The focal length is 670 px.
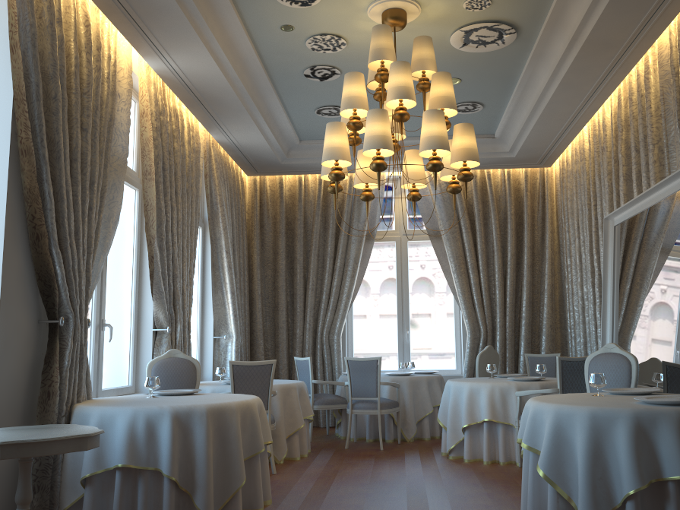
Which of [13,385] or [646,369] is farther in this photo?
[646,369]

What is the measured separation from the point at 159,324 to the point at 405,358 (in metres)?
4.80

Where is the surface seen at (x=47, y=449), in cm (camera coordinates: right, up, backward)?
(-155, -103, -363)

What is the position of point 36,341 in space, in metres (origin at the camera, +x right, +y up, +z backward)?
(-2.24, -0.64, -5.03)

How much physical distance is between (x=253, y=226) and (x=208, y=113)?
310 centimetres

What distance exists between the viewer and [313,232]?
10.9m

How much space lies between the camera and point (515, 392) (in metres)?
7.01

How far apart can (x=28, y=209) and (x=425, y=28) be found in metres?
4.00

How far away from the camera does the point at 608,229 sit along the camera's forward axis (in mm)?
7410

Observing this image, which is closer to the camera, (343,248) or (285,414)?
(285,414)

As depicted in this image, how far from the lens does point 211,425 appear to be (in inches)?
190

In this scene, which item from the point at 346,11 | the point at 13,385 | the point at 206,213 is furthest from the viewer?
the point at 206,213

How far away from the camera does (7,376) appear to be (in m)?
4.67

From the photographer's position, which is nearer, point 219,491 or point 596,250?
point 219,491

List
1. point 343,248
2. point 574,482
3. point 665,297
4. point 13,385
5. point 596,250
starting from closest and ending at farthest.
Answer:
1. point 574,482
2. point 13,385
3. point 665,297
4. point 596,250
5. point 343,248

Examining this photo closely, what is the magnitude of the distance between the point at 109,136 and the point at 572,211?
22.1 feet

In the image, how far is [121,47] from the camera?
21.7ft

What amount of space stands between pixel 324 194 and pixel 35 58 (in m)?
6.70

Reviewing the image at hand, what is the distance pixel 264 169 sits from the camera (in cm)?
1077

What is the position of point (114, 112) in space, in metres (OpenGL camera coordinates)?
(-2.04, 1.29, -6.15)

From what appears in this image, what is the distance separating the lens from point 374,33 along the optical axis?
5.89 metres

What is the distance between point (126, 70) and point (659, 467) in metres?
5.66

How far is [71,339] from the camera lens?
5067 mm
